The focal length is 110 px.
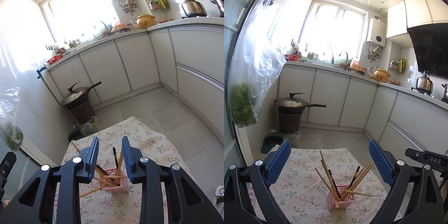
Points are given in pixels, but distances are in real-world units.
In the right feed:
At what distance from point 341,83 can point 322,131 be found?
2.116ft

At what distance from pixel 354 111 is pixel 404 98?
663 mm

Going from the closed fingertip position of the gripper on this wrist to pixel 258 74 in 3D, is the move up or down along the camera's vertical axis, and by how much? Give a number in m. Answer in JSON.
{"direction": "up", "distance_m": 0.123}

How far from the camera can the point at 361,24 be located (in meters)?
1.523

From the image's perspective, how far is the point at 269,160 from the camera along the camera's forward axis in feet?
0.217

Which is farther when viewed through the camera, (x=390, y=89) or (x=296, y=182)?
(x=390, y=89)

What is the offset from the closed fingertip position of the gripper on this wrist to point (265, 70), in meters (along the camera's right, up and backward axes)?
(-0.168, 0.139, -0.077)

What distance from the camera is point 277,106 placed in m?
0.804

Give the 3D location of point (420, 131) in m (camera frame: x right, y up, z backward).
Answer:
(0.681, -0.149, -0.643)

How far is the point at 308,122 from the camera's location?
130.2 cm

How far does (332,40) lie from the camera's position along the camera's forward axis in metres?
1.563

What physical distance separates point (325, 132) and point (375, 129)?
634 mm

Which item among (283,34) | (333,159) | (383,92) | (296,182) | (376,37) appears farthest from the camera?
(376,37)

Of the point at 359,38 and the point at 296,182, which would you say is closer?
the point at 296,182

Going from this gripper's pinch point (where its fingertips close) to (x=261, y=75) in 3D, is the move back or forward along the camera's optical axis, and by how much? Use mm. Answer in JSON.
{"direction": "forward", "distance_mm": 66}

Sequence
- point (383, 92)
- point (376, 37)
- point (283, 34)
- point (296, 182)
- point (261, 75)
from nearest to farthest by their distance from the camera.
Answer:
1. point (261, 75)
2. point (296, 182)
3. point (283, 34)
4. point (383, 92)
5. point (376, 37)

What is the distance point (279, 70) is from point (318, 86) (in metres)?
0.900

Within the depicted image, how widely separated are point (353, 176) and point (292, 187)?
29.8cm

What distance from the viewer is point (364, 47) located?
1.584m

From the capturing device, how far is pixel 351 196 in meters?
0.281

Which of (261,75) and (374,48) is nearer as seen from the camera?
(261,75)

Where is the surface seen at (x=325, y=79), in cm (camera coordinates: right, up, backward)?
(-10.8, 36.0, -114.6)

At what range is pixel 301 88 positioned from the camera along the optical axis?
1118 mm

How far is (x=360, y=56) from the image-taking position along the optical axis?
164.5 cm

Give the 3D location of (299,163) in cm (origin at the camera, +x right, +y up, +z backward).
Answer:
(-18.0, -25.6, -46.5)

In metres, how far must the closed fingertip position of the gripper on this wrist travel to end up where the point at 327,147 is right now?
0.997

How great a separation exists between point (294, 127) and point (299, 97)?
0.358 m
